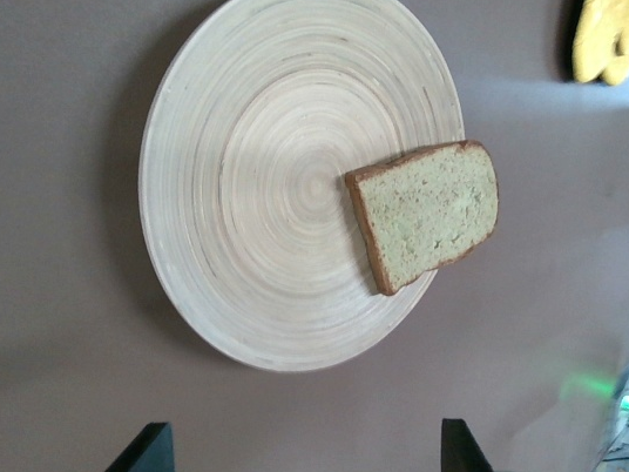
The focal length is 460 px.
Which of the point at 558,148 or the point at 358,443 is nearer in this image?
the point at 358,443

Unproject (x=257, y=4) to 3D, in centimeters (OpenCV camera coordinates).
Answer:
(-3.5, -14.4, 29.2)

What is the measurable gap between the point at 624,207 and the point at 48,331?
936mm

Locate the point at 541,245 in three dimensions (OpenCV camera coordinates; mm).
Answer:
(335, 15, 653)

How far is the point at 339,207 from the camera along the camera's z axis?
39.9 centimetres

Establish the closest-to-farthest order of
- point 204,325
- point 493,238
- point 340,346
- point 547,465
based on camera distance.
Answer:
point 204,325 → point 340,346 → point 493,238 → point 547,465

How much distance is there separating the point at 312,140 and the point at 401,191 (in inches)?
3.61

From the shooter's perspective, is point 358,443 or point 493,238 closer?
point 358,443

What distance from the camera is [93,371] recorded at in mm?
306

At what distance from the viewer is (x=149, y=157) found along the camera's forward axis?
10.58 inches

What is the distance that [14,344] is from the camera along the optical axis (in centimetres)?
27.6

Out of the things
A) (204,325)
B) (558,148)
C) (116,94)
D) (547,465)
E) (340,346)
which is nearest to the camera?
(116,94)

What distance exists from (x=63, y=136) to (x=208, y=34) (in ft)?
0.34

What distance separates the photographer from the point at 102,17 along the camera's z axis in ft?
0.90

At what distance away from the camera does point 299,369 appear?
37.3cm

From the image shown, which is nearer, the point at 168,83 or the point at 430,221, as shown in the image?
the point at 168,83

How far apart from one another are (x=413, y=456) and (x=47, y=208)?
0.50 metres

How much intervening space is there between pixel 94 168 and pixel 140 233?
0.05 m

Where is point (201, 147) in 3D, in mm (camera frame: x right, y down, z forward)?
(-73, -57, 302)

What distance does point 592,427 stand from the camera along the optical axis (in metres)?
1.00

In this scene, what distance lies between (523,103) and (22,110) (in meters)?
0.52

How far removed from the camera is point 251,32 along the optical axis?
0.30m

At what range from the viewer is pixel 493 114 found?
51.9cm
